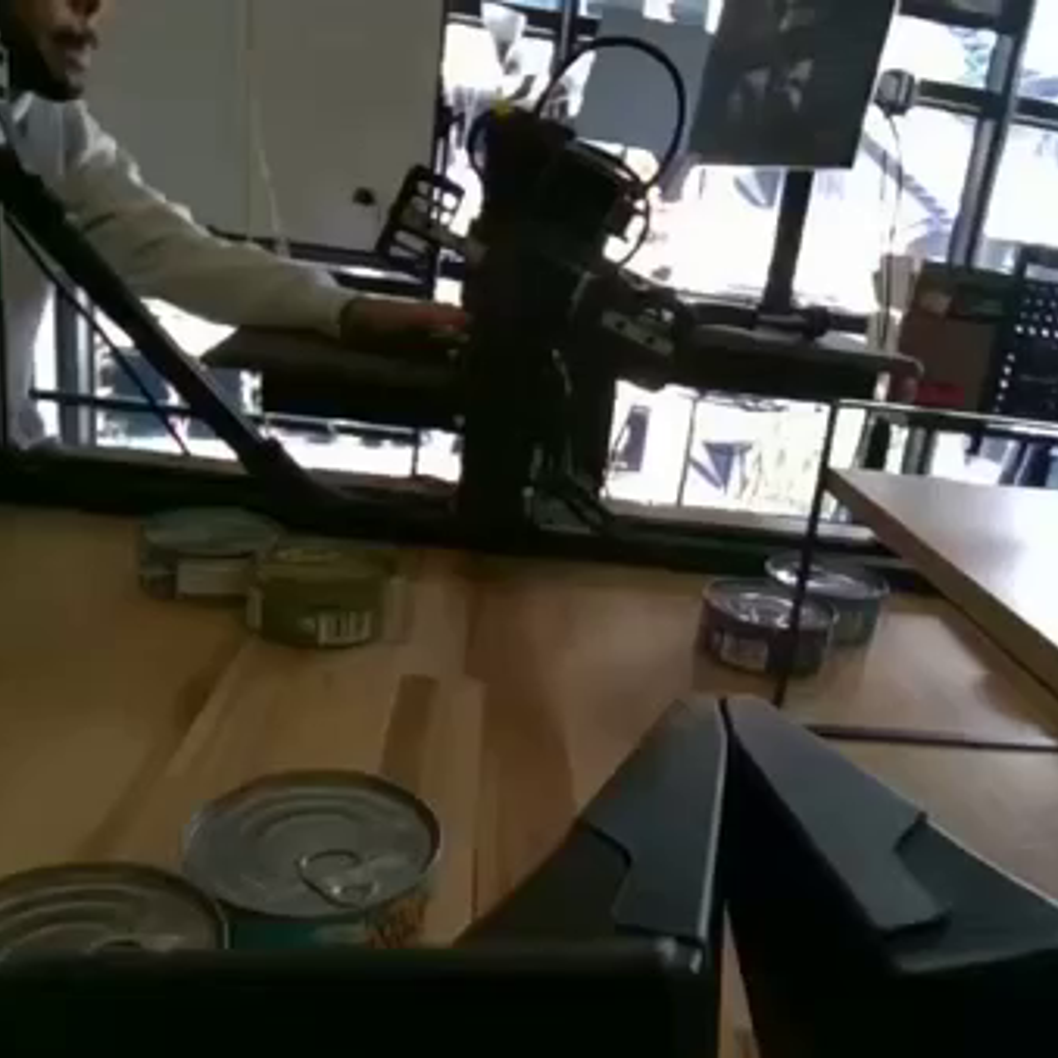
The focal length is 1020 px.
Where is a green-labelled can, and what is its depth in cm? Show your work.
Position in the image: (313, 847)
Edge pixels: (185, 859), (435, 859)
Span in the image = 435 - 185 = 250 px
True span ~ 7.9 cm
Depth = focal length * true span / span in the image = 1020 * 7.9 / 250 = 32.2 cm
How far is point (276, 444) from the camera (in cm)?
71.9
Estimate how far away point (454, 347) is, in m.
0.756
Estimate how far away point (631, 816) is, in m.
0.075
